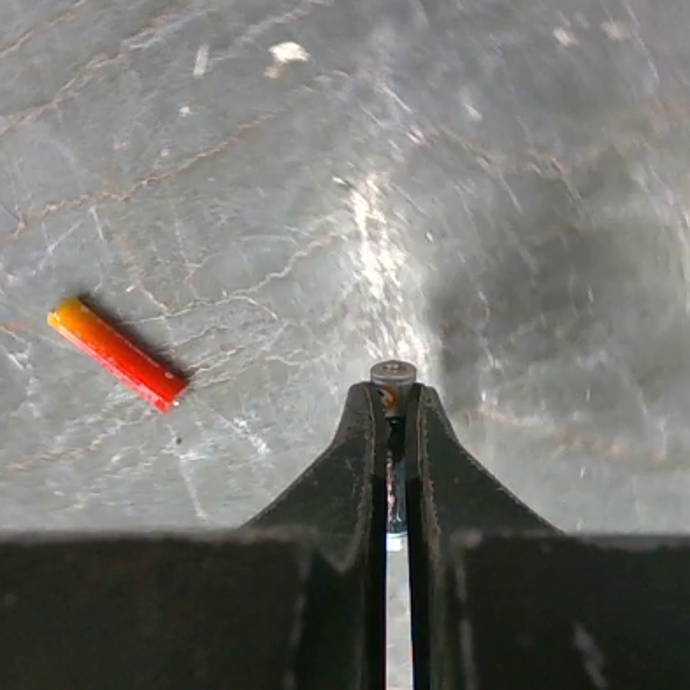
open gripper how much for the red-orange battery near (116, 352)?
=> 0.014 meters.
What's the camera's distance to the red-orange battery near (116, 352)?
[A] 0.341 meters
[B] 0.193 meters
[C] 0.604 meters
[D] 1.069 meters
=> B
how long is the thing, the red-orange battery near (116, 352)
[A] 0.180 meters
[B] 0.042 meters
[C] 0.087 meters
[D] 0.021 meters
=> B
